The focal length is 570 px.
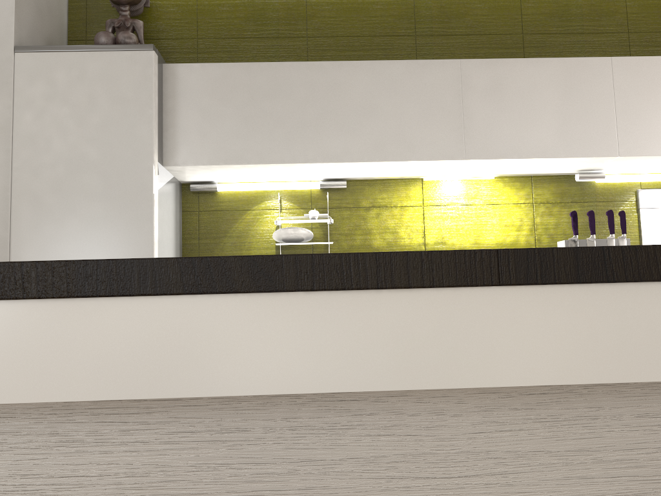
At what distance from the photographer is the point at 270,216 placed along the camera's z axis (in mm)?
2650

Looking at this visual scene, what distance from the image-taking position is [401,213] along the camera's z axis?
8.75 ft

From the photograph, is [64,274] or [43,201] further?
[43,201]

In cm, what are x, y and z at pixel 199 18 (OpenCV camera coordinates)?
(-62, -109, 273)

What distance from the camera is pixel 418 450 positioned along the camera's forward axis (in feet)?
3.27

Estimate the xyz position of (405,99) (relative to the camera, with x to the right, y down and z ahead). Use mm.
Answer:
(312, -615, 2377)

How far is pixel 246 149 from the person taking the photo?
234cm

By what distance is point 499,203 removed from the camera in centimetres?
269

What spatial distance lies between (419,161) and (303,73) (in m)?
0.61

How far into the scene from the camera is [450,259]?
0.82 m

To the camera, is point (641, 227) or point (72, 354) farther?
point (641, 227)

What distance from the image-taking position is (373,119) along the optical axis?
7.75 feet

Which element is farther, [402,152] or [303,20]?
[303,20]

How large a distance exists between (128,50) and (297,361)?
185 centimetres

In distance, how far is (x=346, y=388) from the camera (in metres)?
0.80

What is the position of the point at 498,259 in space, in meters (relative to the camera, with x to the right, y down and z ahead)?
(0.24, 0.02, 0.82)

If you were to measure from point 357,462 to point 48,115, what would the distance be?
1.87 meters

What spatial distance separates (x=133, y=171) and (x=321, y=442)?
5.02 ft

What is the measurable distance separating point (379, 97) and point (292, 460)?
1.73m

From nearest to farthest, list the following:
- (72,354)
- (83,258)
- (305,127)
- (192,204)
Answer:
1. (72,354)
2. (83,258)
3. (305,127)
4. (192,204)

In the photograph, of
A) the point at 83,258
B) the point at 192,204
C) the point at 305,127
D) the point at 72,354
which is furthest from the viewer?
the point at 192,204

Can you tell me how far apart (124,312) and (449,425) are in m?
0.58

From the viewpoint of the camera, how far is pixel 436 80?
239 cm
